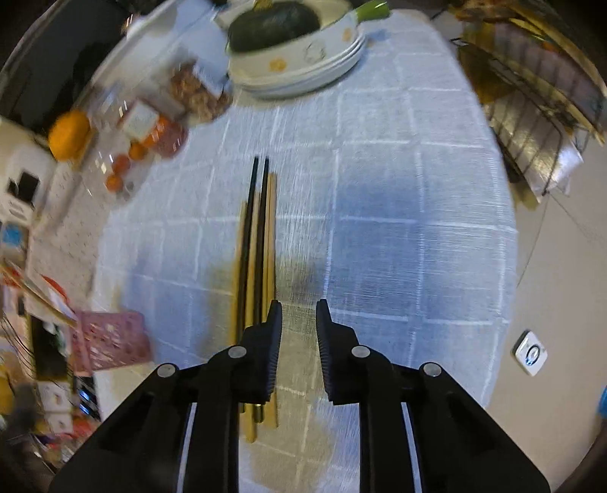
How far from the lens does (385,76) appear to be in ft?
0.614

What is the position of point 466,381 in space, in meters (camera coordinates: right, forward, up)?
(0.124, 0.119, -0.096)

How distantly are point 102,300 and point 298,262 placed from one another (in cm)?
38.6

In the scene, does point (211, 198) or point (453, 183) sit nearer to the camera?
point (453, 183)

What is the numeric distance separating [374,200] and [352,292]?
0.072 metres

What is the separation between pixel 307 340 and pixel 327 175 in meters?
0.136

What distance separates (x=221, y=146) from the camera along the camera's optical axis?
0.248 metres

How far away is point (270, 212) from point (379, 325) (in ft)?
0.420

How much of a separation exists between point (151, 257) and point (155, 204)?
75 millimetres

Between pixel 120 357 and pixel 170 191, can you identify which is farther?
pixel 170 191

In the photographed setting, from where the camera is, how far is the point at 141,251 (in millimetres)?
272

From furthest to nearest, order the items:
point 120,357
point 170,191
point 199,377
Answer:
point 170,191 → point 120,357 → point 199,377

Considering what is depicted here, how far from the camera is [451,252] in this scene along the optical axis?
0.144 m

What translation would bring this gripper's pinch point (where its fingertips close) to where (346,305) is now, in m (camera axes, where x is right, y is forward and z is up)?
(0.033, 0.037, -0.003)

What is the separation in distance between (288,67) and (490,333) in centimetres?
28.5

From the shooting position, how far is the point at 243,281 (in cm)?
19.9

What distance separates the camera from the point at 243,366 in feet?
0.237

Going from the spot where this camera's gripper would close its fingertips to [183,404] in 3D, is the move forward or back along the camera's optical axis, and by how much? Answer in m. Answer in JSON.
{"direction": "back", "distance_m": 0.073}

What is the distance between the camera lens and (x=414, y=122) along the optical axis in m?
0.169

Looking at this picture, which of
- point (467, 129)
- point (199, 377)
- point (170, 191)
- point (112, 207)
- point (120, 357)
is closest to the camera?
point (199, 377)

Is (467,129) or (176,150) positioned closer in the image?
(467,129)

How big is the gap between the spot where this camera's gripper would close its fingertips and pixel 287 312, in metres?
0.055

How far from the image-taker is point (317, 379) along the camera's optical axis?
0.529 feet

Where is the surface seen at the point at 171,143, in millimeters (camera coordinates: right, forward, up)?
(-179, 267, 150)

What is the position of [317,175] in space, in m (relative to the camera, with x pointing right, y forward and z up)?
(0.015, 0.194, 0.065)

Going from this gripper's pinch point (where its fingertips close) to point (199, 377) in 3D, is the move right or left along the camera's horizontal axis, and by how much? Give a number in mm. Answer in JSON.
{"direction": "left", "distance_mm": 35}

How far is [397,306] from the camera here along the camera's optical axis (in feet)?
0.500
